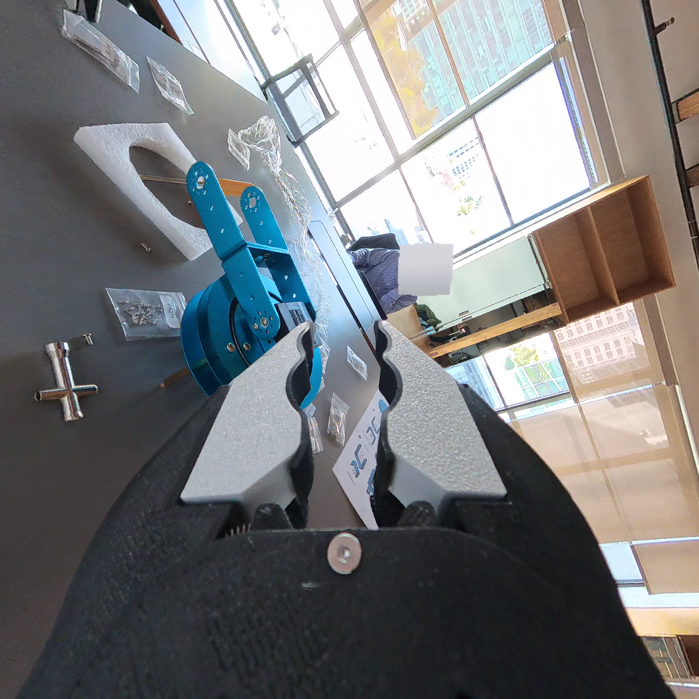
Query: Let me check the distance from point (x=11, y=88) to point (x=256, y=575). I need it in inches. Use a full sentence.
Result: Taking depth into account, point (x=11, y=88) and point (x=256, y=575) are 13.9 inches apart.
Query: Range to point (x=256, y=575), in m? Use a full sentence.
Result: The range from the camera to point (x=256, y=575) is 0.048 metres.
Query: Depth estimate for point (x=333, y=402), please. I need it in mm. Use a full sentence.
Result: The camera sees point (x=333, y=402) at a depth of 416 millimetres.
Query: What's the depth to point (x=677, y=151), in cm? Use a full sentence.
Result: Seen from the camera, point (x=677, y=151) lies at a depth of 206.5 centimetres.
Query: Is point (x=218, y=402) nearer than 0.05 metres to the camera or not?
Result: no
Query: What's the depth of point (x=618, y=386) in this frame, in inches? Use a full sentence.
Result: Point (x=618, y=386) is at a depth of 129.4 inches.
